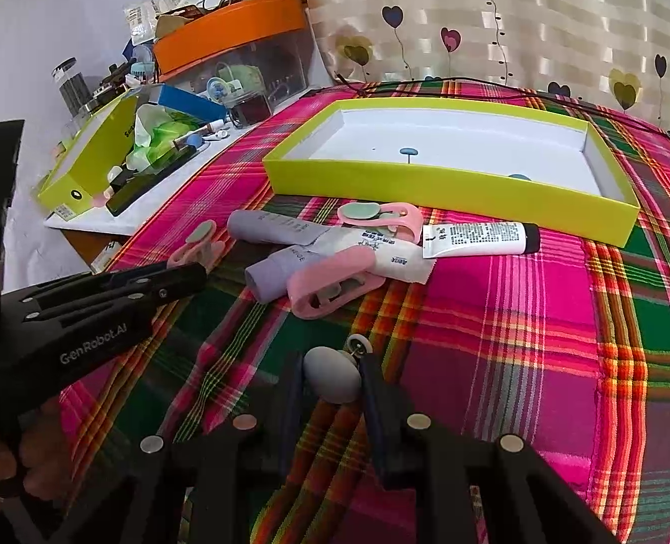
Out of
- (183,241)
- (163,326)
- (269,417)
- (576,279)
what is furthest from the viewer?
(183,241)

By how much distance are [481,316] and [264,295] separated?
0.112 m

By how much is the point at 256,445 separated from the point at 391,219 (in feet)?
0.449

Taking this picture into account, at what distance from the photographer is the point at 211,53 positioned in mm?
403

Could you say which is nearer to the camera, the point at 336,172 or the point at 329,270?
the point at 329,270

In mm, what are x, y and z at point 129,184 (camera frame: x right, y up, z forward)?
(-328, 143, 401)

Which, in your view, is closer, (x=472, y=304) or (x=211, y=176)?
(x=472, y=304)

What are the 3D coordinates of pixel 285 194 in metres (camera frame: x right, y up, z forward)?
(-0.042, 0.066, 0.256)

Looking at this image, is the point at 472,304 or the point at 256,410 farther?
the point at 472,304

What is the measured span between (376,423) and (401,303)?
3.32 inches

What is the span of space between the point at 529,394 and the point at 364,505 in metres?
0.082

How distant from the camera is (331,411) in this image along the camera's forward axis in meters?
0.125

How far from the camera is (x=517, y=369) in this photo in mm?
116

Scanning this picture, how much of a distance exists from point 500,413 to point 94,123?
0.848 metres

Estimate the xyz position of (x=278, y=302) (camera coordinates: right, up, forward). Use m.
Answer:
(-0.032, -0.018, 0.175)

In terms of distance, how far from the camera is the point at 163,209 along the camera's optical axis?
31.1cm

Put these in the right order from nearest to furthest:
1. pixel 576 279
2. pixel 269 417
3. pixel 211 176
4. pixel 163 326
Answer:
pixel 269 417, pixel 576 279, pixel 163 326, pixel 211 176

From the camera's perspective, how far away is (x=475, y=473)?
6.0 centimetres

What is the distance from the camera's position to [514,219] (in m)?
0.175

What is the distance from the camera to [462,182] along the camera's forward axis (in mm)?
176

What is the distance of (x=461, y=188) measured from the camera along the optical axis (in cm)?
18.0

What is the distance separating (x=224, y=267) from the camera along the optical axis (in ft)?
0.689

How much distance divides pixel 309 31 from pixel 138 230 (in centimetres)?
52.7
